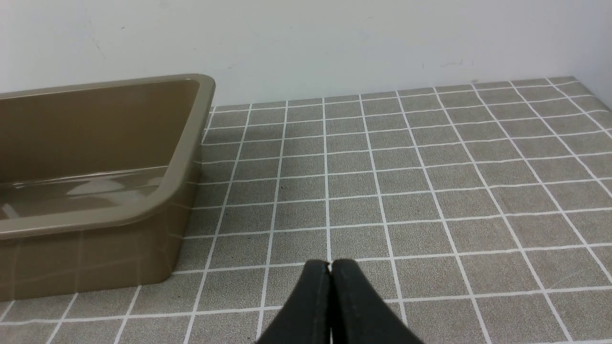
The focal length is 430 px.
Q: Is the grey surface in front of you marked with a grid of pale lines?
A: Yes, pale lines divide the grey surface into a grid.
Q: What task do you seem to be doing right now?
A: It isn't clear, as your gripper isn't holding or touching any visible object.
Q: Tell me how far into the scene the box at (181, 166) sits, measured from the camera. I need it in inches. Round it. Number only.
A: 12
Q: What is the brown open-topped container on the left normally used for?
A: Holding or storing things
